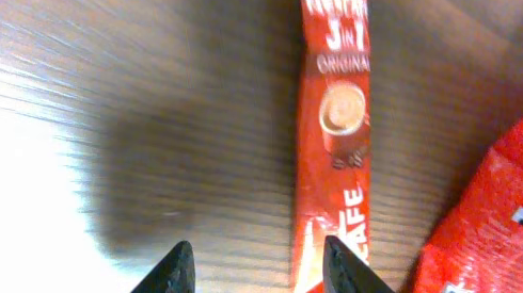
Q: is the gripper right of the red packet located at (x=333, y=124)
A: No.
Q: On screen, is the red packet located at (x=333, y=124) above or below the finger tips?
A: Above.
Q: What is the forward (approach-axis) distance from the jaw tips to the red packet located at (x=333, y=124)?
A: About 2.5 centimeters.
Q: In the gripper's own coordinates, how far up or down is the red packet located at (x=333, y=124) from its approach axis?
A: 3.3 centimeters up.
